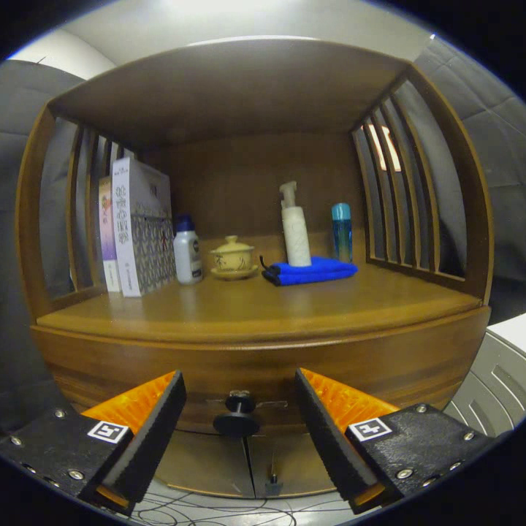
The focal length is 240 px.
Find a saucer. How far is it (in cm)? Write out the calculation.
Position in the image: (235, 276)
Edges: (213, 274), (254, 271)
Span in pixels = √((254 - 213)² + (274 - 271)²) = 41 px
Physical span ≈ 7.1 cm
Depth = focal length · physical span / span in pixels = 240 · 7.1 / 41 = 41.6 cm
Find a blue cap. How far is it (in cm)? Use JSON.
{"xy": [184, 224], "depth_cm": 39.7}
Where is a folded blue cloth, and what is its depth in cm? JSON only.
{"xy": [311, 271], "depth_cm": 35.1}
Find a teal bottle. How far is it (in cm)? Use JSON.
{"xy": [341, 230], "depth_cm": 40.2}
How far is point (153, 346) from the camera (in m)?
0.190
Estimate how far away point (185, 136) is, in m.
0.452
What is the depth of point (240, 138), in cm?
47.7
